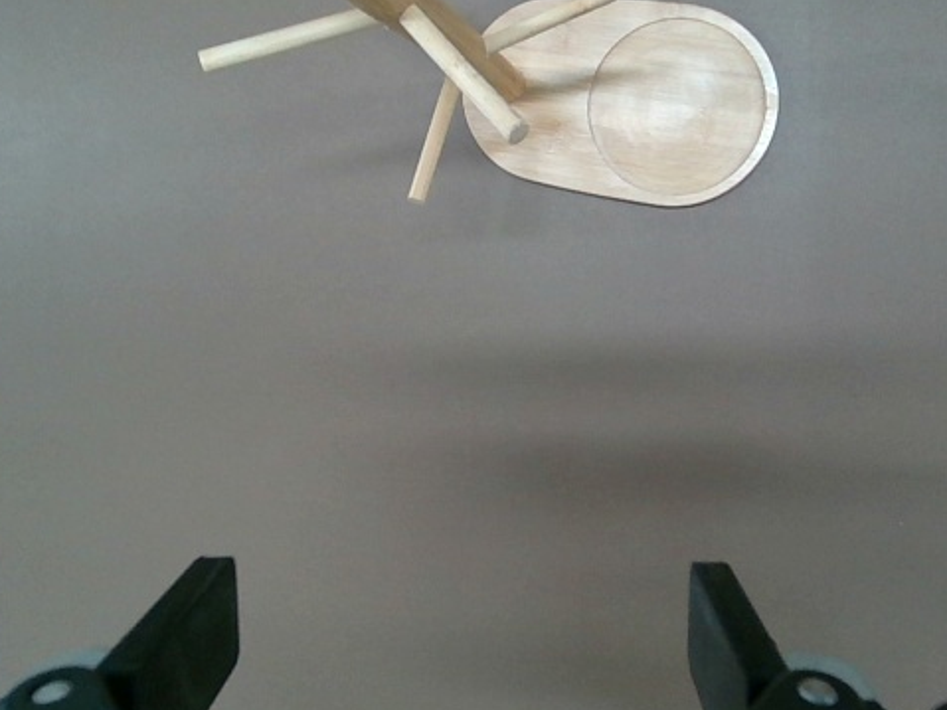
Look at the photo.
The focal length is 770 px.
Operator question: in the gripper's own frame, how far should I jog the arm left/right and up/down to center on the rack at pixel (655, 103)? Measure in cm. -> 10.6cm right, then 15.4cm up.
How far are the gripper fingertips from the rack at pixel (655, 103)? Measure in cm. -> 41.7cm.
